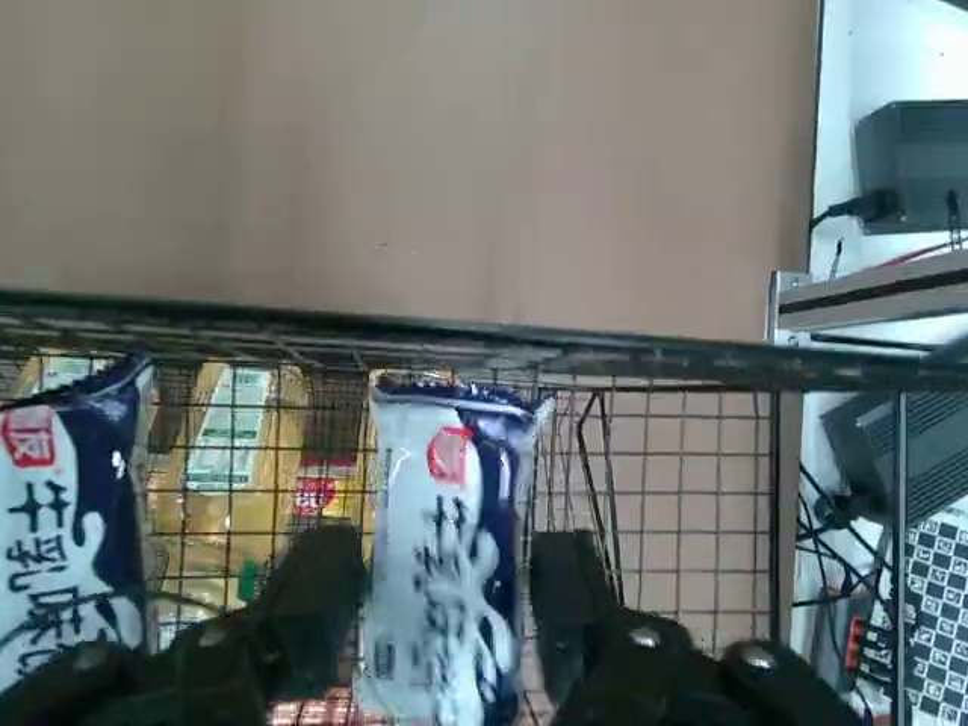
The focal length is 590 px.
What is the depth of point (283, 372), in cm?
34.9
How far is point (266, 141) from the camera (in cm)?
51.1
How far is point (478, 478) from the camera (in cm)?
12.0
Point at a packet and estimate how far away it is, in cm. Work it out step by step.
Position in the image: (442, 613)
Endpoints: (374, 545), (516, 559)
Apparent size = sqrt((516 - 374)^2 + (559 - 545)^2) = 143 px
Real size ≈ 3.0 cm
Depth = focal length * real size / apparent size = 590 * 3.0 / 143 = 12.4 cm
